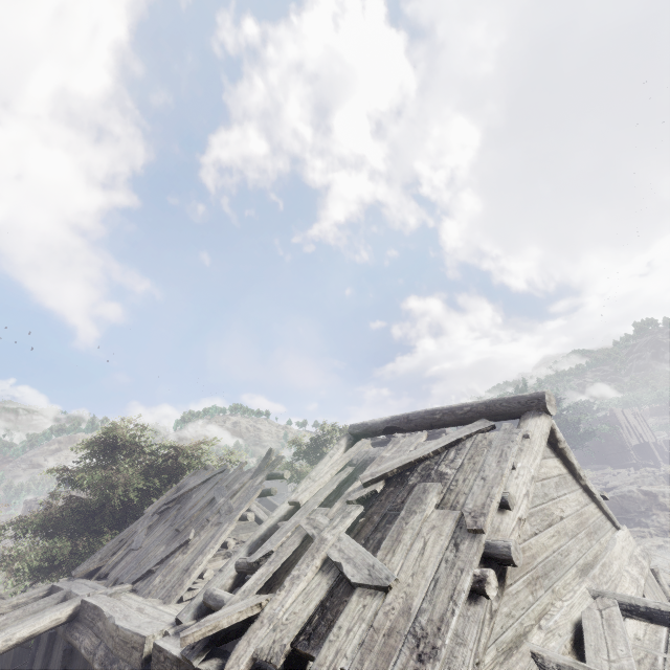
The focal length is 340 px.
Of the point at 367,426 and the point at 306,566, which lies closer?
the point at 306,566

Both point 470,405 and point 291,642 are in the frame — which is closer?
point 291,642

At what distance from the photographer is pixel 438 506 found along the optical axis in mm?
4430

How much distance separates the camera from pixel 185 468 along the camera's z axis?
19.7m

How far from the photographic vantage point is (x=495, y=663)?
3.06m

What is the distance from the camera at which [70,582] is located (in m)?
10.3

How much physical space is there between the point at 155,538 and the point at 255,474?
12.3 ft

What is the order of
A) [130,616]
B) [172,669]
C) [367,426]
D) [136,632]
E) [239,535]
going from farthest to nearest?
[239,535] → [367,426] → [130,616] → [136,632] → [172,669]

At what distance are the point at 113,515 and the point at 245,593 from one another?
57.4 feet

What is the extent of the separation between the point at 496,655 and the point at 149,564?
912 centimetres

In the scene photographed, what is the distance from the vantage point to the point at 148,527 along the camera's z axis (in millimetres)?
11852

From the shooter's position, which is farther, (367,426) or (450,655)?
(367,426)

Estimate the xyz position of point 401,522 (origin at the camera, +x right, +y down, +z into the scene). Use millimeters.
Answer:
(850, 2402, 4281)

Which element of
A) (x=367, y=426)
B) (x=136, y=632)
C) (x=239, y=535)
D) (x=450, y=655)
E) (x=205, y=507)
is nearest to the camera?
(x=450, y=655)

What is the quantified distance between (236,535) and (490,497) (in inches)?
572

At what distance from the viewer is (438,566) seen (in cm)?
348

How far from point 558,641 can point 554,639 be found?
0.06 m

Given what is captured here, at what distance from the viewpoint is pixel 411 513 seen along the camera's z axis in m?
4.36

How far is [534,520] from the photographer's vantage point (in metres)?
4.55

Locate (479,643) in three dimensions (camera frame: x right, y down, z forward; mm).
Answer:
(1232, 2619, 2846)

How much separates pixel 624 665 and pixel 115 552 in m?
13.8

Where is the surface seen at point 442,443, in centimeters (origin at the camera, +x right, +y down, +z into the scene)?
(188, 190, 588)

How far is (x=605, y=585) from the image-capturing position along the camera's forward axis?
5441 millimetres
